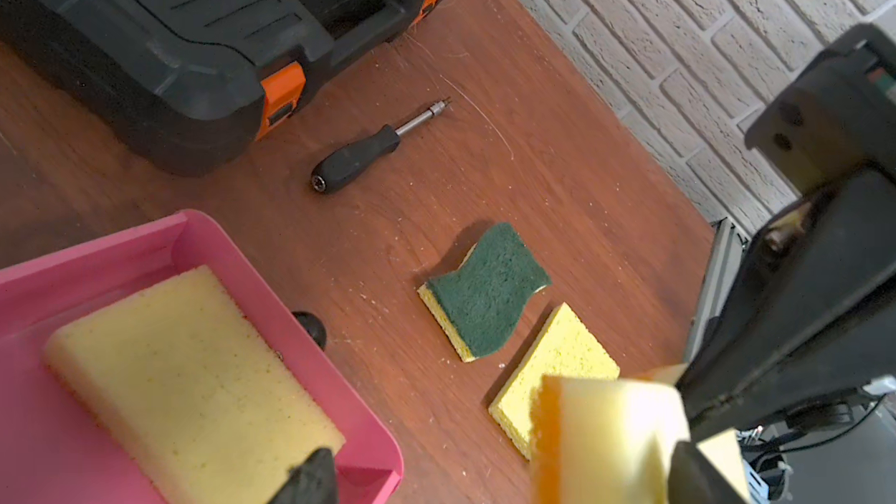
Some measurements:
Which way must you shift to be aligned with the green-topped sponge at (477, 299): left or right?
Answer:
left
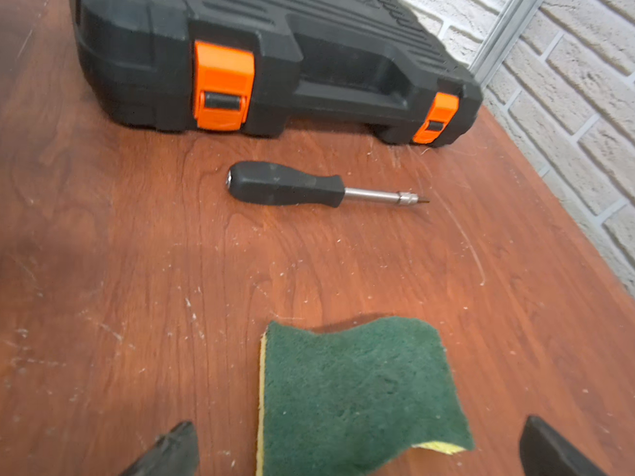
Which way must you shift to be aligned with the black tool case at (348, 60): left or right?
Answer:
left
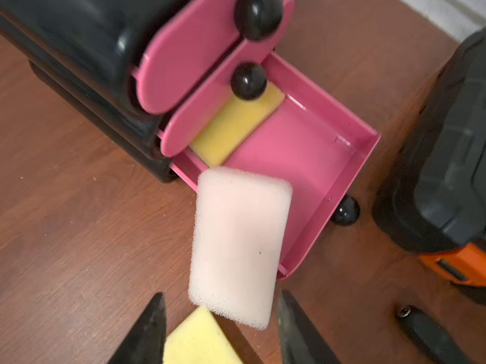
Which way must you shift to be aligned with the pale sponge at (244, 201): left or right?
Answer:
right
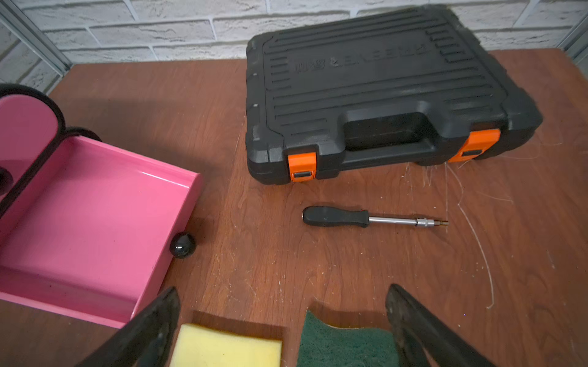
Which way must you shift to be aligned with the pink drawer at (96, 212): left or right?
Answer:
left
